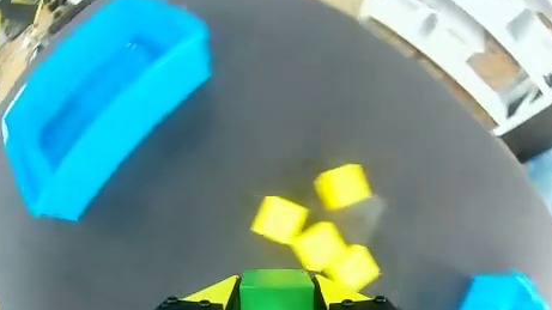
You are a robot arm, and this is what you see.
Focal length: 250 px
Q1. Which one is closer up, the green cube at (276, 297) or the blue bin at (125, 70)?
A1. the green cube

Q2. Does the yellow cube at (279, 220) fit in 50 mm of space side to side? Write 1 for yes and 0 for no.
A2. 1

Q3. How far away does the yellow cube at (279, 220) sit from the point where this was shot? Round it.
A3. around 8 in

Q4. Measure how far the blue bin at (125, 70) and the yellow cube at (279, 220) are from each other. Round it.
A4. around 11 in

